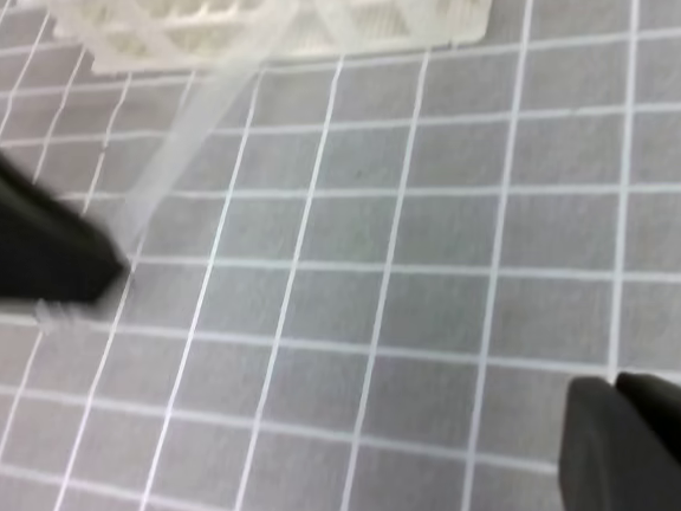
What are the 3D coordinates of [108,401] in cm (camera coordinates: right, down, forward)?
(-11.3, 7.1, 34.8)

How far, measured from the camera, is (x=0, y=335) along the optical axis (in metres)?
0.393

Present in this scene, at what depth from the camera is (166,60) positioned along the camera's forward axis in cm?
42.2

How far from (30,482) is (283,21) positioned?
26.0 centimetres

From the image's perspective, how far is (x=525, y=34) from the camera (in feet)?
1.131

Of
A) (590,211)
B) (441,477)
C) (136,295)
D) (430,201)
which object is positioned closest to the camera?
(441,477)

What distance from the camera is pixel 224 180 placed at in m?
0.379

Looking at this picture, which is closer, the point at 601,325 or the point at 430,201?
the point at 601,325

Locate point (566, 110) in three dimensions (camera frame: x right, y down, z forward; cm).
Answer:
(9.9, -6.3, 31.9)

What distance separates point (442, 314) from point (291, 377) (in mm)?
73

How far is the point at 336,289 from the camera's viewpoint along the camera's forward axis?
326 millimetres

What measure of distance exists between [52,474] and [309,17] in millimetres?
255

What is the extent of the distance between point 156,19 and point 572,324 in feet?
0.874

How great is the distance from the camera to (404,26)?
1.159 feet

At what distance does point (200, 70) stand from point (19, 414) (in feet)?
0.695

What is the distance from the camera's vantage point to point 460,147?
1.090ft

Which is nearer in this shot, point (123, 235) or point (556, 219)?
point (556, 219)

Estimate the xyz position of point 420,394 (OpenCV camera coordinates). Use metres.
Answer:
(0.032, 0.057, 0.291)

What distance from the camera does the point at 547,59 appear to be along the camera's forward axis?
334 mm

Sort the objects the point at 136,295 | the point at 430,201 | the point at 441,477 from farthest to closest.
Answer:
1. the point at 136,295
2. the point at 430,201
3. the point at 441,477

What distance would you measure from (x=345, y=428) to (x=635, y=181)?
0.508 ft

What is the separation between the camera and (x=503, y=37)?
1.146 feet
